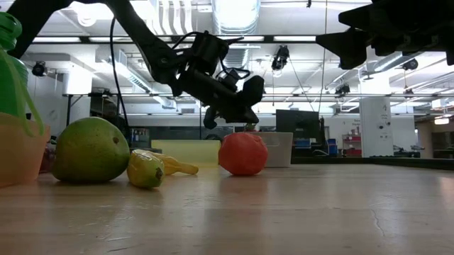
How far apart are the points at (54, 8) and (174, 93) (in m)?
0.275
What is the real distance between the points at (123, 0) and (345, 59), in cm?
42.1
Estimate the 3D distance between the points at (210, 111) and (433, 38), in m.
0.421
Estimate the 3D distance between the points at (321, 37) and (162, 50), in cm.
28.0
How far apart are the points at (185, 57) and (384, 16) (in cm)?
32.0
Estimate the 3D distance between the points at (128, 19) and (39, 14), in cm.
15.2
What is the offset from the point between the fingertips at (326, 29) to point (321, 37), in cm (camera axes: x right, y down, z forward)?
0.6, -0.1, 3.1
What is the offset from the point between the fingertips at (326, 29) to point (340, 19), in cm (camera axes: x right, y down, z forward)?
0.3, 0.2, -3.4
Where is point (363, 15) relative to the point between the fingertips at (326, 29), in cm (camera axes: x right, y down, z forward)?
2.9, -0.1, -4.0
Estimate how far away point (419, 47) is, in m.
0.331
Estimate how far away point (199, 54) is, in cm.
47.1
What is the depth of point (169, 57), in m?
0.441
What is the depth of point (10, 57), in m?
0.402
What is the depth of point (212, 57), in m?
0.477
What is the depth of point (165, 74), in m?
0.446
